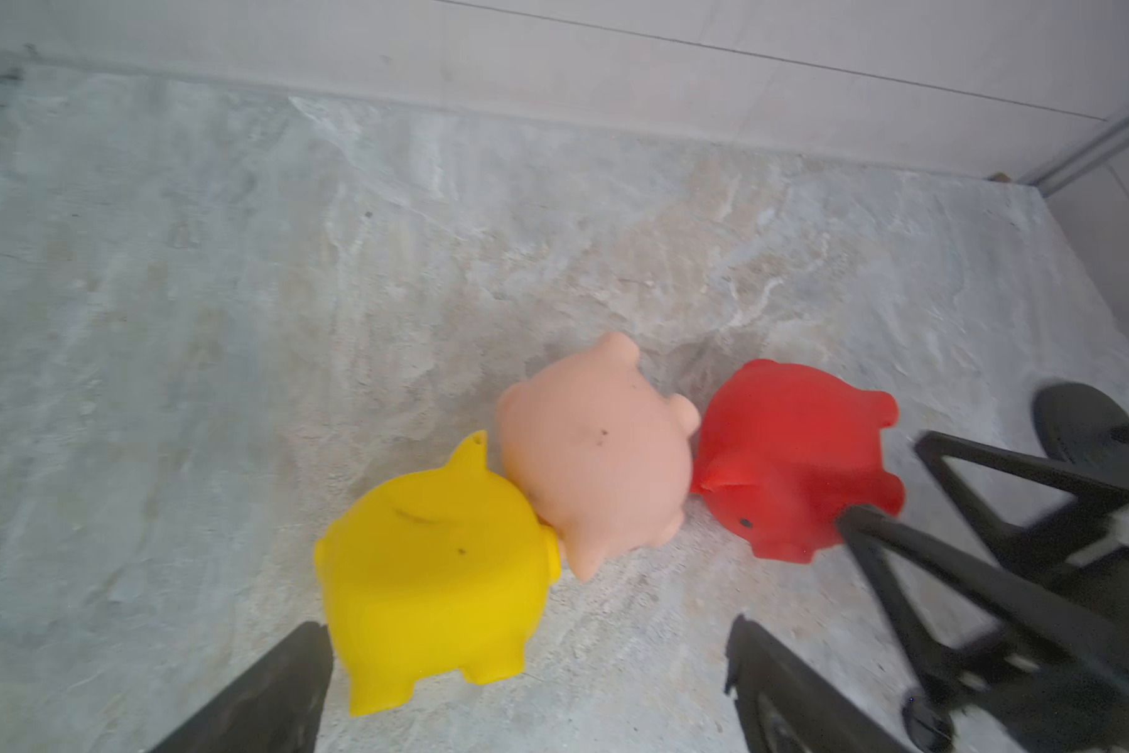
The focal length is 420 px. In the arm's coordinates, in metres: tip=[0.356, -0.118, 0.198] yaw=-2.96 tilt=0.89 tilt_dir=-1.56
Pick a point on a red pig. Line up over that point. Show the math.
Red pig: at (790, 464)
Spot straight below the gripper: (491, 612)
Offset right in the image: about 0.171 m
Offset up in the image: about 0.068 m
Image right, in the arm's axes = (cos(yaw), sin(yaw)) = (cos(-2.96), sin(-2.96)) = (-0.984, -0.181)
Image up, in the arm's axes = (-sin(yaw), cos(yaw)) = (0.181, -0.984)
Move = offset right * image right + offset up * image up = 0.171 * (-0.984, -0.181) + 0.068 * (0.181, -0.984) = (-0.156, -0.098) m
New position = tip + move = (0.356, -0.118) + (-0.156, -0.098) = (0.200, -0.216) m
Distance to move = sqrt((-0.156)^2 + (-0.098)^2) = 0.184 m
Already lined up (within 0.02 m)? 0.184 >= 0.02, so no
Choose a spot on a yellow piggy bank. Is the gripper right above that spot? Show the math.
Yellow piggy bank: at (438, 566)
Spot straight below the gripper: (491, 612)
Offset right in the image: about -0.023 m
Offset up in the image: about 0.017 m
Image right, in the arm's axes = (cos(yaw), sin(yaw)) = (cos(-2.96), sin(-2.96)) = (-0.984, -0.181)
Image up, in the arm's axes = (-sin(yaw), cos(yaw)) = (0.181, -0.984)
Move = offset right * image right + offset up * image up = -0.023 * (-0.984, -0.181) + 0.017 * (0.181, -0.984) = (0.026, -0.013) m
New position = tip + move = (0.356, -0.118) + (0.026, -0.013) = (0.382, -0.131) m
Distance to move = sqrt(0.026^2 + (-0.013)^2) = 0.029 m
Lined up (within 0.02 m)? 0.029 >= 0.02, so no
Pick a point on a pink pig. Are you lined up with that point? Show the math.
Pink pig: at (593, 438)
Spot straight below the gripper: (491, 612)
Offset right in the image: about 0.049 m
Offset up in the image: about 0.073 m
Image right, in the arm's axes = (cos(yaw), sin(yaw)) = (cos(-2.96), sin(-2.96)) = (-0.984, -0.181)
Image up, in the arm's axes = (-sin(yaw), cos(yaw)) = (0.181, -0.984)
Move = offset right * image right + offset up * image up = 0.049 * (-0.984, -0.181) + 0.073 * (0.181, -0.984) = (-0.035, -0.081) m
New position = tip + move = (0.356, -0.118) + (-0.035, -0.081) = (0.321, -0.199) m
Distance to move = sqrt((-0.035)^2 + (-0.081)^2) = 0.088 m
Lined up (within 0.02 m)? 0.088 >= 0.02, so no
